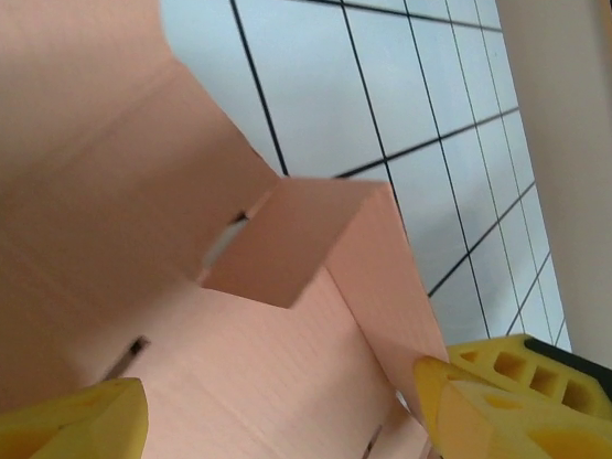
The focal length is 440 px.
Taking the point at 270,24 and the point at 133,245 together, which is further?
the point at 270,24

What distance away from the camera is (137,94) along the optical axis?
109 millimetres

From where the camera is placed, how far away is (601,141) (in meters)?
0.590

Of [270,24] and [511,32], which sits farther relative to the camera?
[511,32]

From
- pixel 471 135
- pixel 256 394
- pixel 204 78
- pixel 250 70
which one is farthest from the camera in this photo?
pixel 471 135

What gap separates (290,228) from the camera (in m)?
0.116

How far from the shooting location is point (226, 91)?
189 millimetres

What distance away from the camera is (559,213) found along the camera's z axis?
63.2 cm

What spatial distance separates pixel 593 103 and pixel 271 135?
0.555 m

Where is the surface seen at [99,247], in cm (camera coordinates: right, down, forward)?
(-5.0, 0.4, 10.2)

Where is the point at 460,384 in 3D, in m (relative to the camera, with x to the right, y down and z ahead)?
(0.030, 0.031, 0.086)

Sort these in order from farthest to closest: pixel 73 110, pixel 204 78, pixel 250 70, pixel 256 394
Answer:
pixel 250 70
pixel 204 78
pixel 256 394
pixel 73 110

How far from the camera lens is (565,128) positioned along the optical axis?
60.5cm

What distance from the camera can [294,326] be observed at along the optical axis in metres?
0.158

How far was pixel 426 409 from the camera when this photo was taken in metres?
0.176

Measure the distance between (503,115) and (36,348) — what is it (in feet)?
1.788

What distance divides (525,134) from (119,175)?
0.642 meters

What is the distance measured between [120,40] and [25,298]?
6.2 cm

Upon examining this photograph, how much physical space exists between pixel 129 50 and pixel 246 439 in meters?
0.122

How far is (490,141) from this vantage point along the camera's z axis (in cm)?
46.9

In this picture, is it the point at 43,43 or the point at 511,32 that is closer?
the point at 43,43

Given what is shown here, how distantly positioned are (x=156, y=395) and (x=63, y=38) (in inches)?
3.53

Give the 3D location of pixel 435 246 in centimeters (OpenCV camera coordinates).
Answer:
(9.5, 1.3, 32.8)
